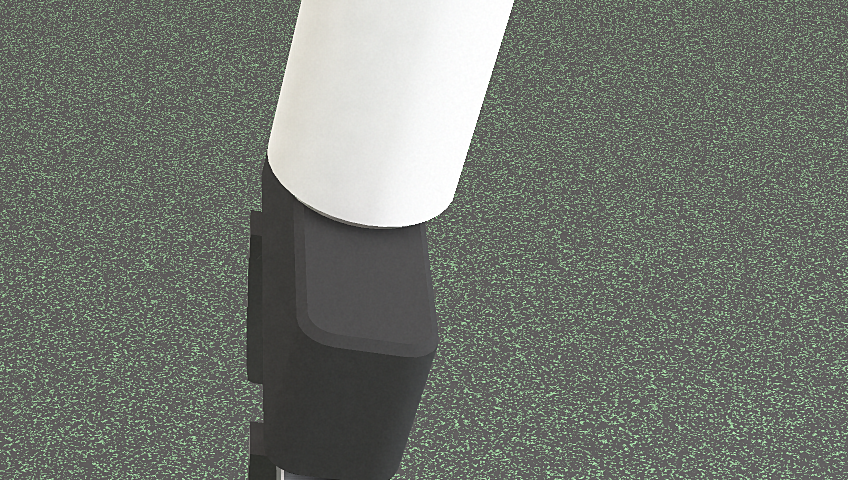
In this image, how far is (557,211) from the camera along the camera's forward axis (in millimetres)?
1627

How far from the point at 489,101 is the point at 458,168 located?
1.503 metres

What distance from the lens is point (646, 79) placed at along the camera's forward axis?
1.969 m

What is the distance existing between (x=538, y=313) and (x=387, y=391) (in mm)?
1058

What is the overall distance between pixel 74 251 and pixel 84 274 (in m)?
0.049

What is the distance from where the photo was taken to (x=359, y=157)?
1.278 feet

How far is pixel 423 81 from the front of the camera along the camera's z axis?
0.379m

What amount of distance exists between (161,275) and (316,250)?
1.122m

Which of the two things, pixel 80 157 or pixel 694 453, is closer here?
pixel 694 453

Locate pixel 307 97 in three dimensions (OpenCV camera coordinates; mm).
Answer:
(-24, -30, 390)

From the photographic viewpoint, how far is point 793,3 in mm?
2242

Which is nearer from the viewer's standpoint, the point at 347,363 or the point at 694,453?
the point at 347,363

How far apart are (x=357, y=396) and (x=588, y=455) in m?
0.866

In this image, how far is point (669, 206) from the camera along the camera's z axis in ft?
5.373

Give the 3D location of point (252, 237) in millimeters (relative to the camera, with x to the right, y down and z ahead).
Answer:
(-43, -1, 469)

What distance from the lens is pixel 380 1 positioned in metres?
0.369

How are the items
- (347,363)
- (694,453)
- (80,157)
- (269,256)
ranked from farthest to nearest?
(80,157) → (694,453) → (269,256) → (347,363)

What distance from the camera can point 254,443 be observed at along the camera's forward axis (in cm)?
40.9

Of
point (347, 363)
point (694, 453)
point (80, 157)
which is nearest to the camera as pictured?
point (347, 363)

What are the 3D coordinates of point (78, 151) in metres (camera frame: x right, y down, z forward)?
(-0.326, -0.084, 1.764)

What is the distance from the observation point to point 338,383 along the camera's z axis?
1.242ft

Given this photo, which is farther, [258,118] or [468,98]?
[258,118]

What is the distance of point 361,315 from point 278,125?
5.0 cm
